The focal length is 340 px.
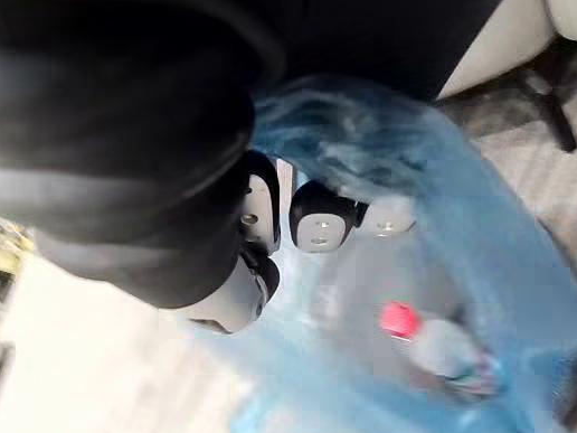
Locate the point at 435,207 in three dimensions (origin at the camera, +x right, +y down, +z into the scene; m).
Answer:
(0.048, -0.003, 0.110)

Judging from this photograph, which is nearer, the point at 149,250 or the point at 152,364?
the point at 149,250

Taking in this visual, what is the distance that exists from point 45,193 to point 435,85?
0.088 metres

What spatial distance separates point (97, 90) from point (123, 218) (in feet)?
0.063

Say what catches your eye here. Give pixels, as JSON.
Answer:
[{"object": "red-capped bottle", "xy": [436, 345]}]

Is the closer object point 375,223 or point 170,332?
point 375,223

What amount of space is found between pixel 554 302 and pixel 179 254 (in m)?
0.095

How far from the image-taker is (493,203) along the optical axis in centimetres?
11.6

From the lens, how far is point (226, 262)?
3.20 inches

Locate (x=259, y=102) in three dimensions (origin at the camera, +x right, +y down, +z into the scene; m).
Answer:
(-0.007, -0.028, 0.083)

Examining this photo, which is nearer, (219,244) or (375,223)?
(219,244)

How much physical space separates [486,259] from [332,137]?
0.263 ft

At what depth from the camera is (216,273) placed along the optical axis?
7.9 centimetres

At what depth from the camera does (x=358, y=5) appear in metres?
0.064

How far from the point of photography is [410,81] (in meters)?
0.084

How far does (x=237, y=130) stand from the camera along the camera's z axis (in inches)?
2.46

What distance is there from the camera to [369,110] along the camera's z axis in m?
0.092

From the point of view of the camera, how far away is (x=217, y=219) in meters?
0.069
